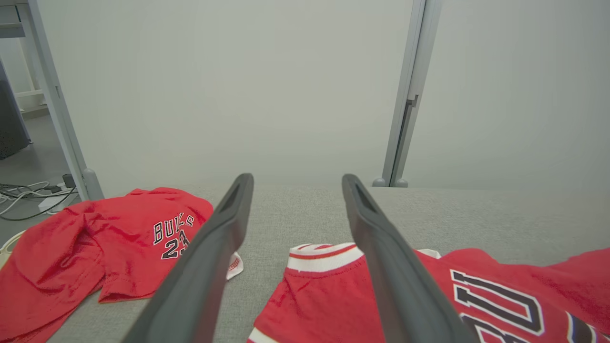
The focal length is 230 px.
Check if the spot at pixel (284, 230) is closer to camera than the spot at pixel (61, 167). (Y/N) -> Y
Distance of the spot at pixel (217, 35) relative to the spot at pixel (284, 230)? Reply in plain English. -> Going straight from the spot at pixel (284, 230) to the spot at pixel (217, 35) covers 536 mm.
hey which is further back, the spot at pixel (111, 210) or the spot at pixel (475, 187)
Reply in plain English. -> Of the spot at pixel (111, 210) and the spot at pixel (475, 187), the one farther from the camera is the spot at pixel (475, 187).
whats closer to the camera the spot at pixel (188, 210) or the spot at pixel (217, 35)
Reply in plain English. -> Between the spot at pixel (188, 210) and the spot at pixel (217, 35), the lens is nearest to the spot at pixel (188, 210).
